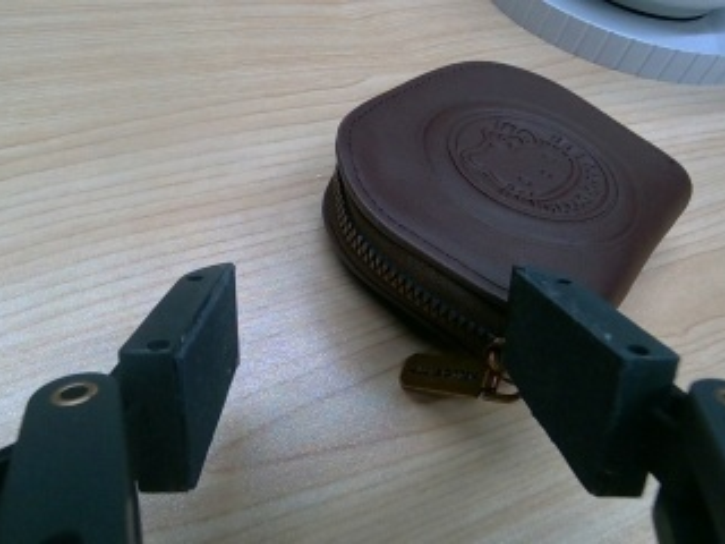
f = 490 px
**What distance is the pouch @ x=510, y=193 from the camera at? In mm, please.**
136 millimetres

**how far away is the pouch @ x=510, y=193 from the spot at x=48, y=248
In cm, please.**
13.0 centimetres

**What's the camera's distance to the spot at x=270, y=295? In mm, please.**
139 millimetres

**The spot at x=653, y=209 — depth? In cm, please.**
14.6 centimetres

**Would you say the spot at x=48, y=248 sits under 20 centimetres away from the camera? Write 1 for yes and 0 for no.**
1

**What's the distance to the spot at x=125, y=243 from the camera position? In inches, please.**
5.5 inches

